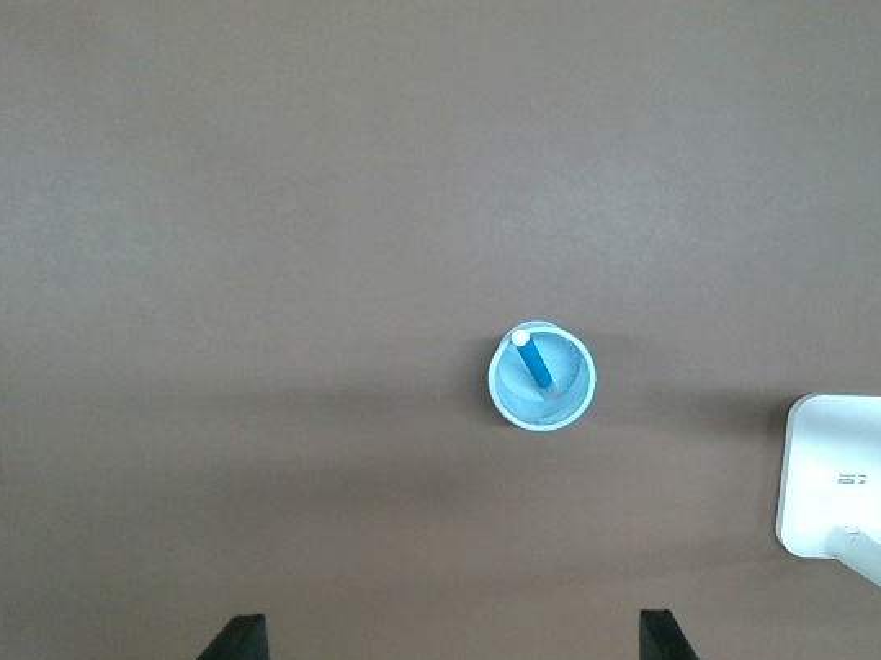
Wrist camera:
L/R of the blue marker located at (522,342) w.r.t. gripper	right
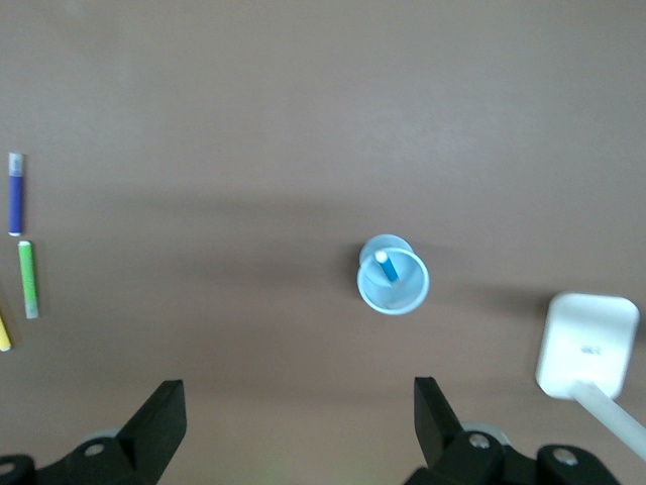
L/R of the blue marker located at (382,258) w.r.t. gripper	right
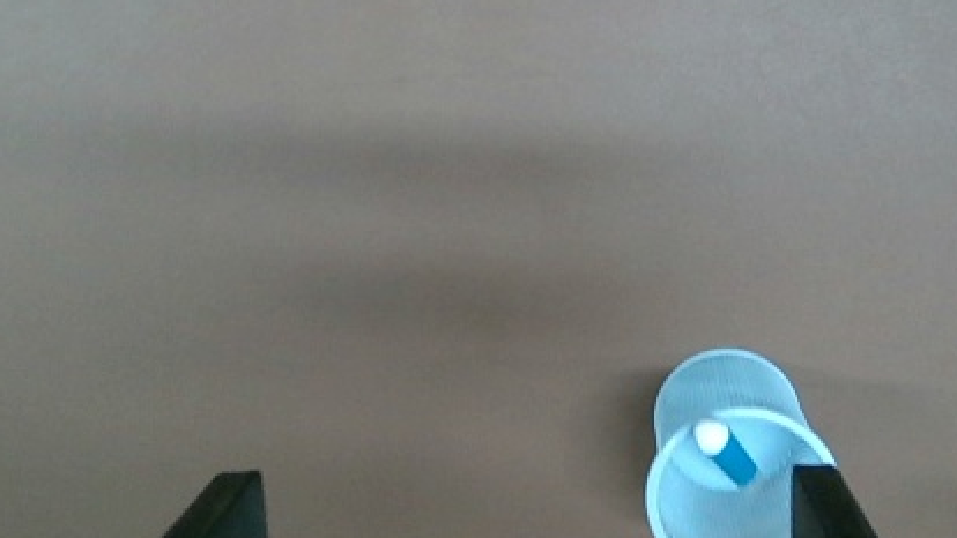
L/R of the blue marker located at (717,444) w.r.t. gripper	right
